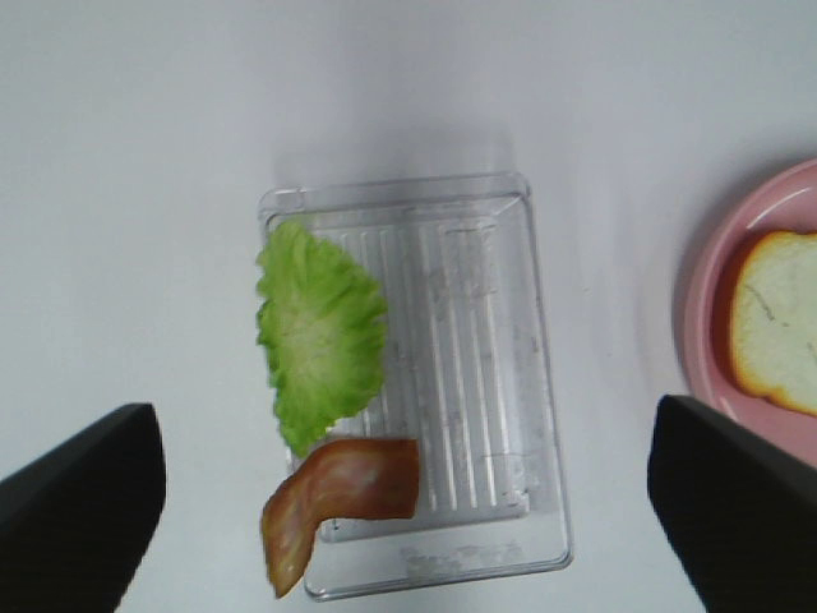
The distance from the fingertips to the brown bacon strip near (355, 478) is 23.6 centimeters.
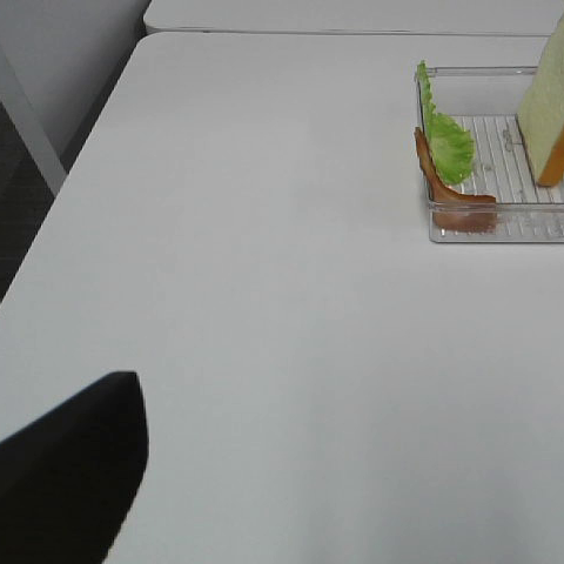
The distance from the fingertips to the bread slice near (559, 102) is 42.7 centimeters.
